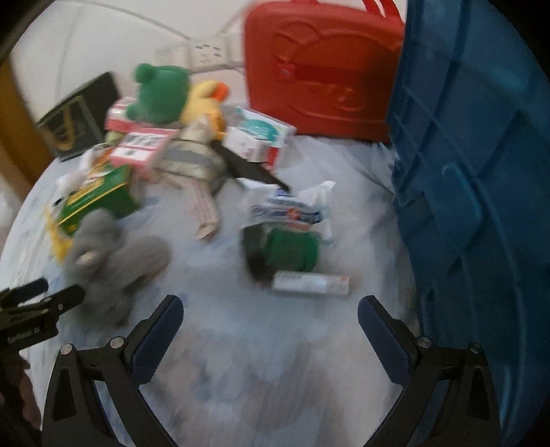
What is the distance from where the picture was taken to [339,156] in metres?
0.280

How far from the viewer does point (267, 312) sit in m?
0.187

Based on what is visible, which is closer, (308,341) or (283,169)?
(308,341)

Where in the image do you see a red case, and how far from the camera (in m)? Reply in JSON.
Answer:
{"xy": [323, 69], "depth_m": 0.201}

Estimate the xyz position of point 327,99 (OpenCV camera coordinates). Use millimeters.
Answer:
(76, -181, 240)

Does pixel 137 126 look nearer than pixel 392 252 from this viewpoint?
No

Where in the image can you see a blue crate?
(481,206)

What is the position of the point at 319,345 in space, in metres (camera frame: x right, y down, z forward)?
(0.043, 0.101, 0.169)

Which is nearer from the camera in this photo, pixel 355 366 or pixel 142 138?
pixel 355 366

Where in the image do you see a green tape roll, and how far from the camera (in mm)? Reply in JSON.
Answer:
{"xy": [292, 250], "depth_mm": 180}

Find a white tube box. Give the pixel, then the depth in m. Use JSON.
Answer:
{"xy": [311, 283], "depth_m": 0.180}

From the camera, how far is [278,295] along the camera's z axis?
195 mm

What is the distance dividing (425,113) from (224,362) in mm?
252

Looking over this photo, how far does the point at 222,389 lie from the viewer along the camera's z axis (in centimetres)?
15.0

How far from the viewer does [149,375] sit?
0.200 feet

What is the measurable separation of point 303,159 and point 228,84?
246 millimetres

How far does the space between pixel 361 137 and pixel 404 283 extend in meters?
0.227

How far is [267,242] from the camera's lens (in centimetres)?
18.1

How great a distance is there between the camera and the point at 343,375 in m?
0.152

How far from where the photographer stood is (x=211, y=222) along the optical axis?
0.225 m

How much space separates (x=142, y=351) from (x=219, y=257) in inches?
6.19
